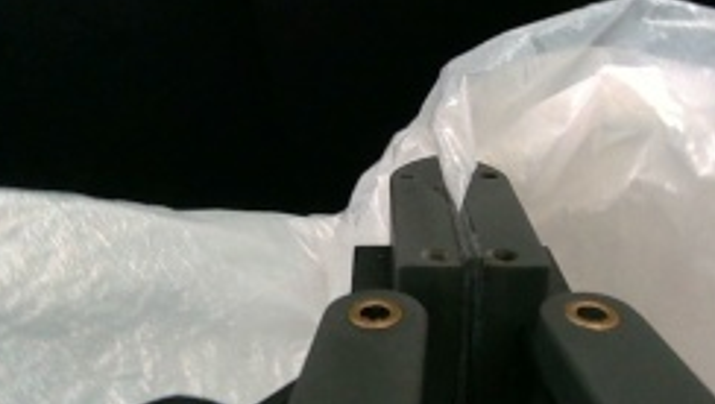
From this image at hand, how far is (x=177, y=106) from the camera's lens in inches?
40.27

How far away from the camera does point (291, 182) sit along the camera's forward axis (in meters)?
1.152

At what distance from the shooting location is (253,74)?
1043mm

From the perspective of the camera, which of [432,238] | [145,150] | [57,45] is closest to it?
[432,238]

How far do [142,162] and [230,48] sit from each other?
0.233m

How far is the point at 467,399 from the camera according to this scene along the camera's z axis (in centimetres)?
8.5

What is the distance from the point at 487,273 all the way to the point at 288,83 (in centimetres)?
102.1

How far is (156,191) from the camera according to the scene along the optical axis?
107.5 centimetres

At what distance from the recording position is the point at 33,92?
36.84 inches

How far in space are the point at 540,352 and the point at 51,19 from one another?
981mm

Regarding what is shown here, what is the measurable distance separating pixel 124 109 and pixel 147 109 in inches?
1.35

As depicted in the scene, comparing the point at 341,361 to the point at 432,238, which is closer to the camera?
the point at 341,361

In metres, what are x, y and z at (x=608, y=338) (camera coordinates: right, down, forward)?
(0.027, 0.015, 0.067)

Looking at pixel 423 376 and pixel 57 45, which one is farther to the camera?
pixel 57 45

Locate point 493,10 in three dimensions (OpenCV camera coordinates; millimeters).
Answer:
(248, -350, 1136)

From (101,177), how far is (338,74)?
419mm

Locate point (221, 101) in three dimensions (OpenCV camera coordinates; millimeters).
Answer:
(-221, -165, 1044)

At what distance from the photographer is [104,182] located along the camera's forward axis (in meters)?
1.036

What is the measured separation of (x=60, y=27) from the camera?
2.984 ft

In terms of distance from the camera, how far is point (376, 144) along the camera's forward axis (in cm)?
117.5

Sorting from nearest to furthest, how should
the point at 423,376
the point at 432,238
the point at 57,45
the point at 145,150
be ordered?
the point at 423,376 → the point at 432,238 → the point at 57,45 → the point at 145,150

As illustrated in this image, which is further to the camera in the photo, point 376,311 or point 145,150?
point 145,150
